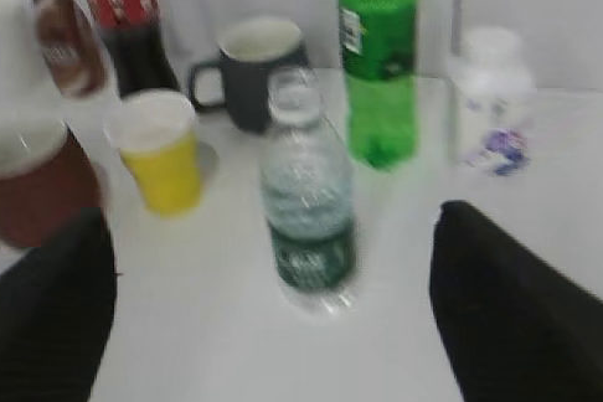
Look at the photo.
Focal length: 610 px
The forward distance from the fingertips along the approach axis to the cestbon at x=308, y=197 is 202 mm.
To grasp the cestbon at x=308, y=197, the jaws have to slide right.
